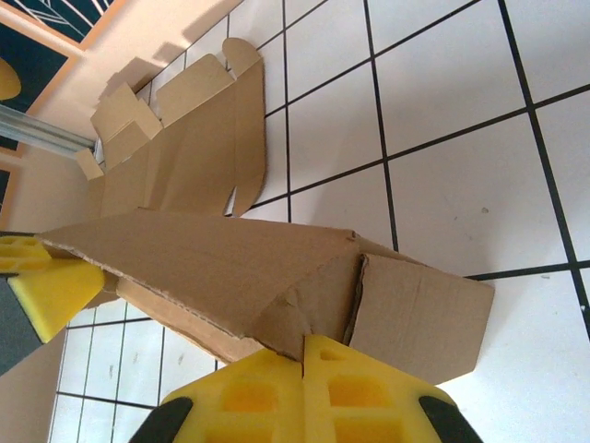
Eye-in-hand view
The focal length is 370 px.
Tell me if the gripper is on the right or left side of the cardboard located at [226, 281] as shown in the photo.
right
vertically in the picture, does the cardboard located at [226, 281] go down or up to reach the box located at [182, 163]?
up
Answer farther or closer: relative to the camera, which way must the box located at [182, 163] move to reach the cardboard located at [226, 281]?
closer
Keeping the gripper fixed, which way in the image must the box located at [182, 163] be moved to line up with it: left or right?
right
